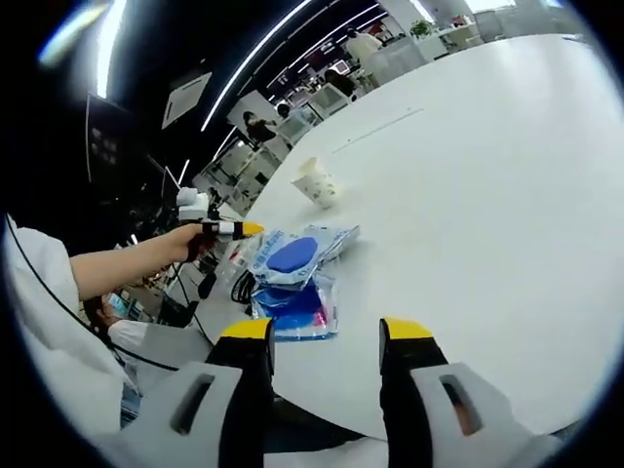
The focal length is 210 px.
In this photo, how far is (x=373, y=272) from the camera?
21.9cm

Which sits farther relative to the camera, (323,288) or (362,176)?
(362,176)

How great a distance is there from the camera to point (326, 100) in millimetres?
2472

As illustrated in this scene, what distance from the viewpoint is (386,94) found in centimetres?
66.0

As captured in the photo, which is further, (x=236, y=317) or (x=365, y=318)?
(x=236, y=317)

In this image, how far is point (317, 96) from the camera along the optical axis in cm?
246.5

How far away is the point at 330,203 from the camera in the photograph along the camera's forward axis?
375 millimetres

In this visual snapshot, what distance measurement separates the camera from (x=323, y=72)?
267.9cm

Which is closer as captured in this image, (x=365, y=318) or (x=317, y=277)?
(x=365, y=318)

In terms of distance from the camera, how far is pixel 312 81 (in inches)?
114.28

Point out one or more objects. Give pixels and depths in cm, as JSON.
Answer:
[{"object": "white worktop", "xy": [487, 195], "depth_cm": 16.4}]

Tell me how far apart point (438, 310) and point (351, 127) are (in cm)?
64.5

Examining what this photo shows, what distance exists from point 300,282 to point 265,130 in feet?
12.188

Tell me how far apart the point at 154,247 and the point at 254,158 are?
436.3cm

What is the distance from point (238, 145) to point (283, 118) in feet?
7.532

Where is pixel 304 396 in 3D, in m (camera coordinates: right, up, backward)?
(-0.018, -0.176, -0.161)

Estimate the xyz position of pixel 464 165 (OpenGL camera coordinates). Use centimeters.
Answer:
(18.4, 8.1, -21.0)

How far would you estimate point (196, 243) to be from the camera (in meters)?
0.362
